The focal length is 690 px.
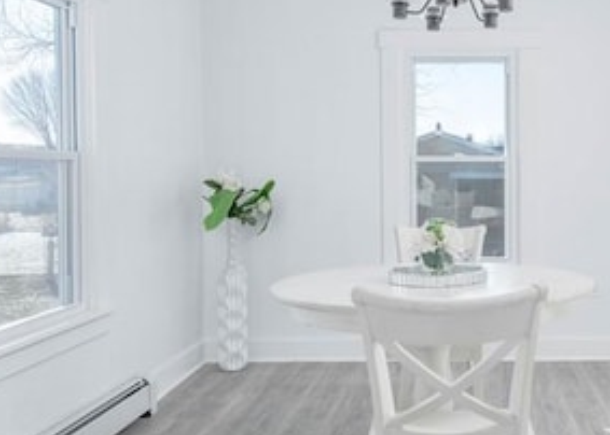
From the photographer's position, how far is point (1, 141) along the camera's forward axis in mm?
2909

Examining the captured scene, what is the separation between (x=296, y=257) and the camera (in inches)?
180

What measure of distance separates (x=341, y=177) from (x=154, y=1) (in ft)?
4.90

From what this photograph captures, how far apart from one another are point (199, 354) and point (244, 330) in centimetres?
35

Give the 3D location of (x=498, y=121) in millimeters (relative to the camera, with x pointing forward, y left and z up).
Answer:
(4339, -1273, 629)

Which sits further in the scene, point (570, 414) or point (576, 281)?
point (570, 414)

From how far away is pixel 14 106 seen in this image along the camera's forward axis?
298cm

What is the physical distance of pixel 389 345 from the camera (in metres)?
1.66

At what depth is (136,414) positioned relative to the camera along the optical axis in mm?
3607

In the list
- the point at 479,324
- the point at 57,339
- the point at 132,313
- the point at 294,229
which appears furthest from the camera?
the point at 294,229

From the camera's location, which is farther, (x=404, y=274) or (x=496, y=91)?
(x=496, y=91)

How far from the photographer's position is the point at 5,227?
297cm

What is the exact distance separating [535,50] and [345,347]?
2.29 m

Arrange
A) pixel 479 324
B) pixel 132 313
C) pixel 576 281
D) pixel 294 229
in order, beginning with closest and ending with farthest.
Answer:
pixel 479 324 < pixel 576 281 < pixel 132 313 < pixel 294 229

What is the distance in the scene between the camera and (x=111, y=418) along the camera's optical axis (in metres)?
3.36

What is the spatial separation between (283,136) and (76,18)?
1.54m

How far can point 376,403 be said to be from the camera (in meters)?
1.69

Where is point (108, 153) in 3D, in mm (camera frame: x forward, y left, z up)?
(3594, 908, 315)

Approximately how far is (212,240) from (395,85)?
61.1 inches

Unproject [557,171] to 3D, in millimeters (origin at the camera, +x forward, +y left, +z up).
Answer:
(4177, -1613, 293)

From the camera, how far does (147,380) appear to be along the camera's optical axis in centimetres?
377

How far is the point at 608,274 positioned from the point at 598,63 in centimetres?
137

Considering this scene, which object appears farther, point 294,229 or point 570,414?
point 294,229
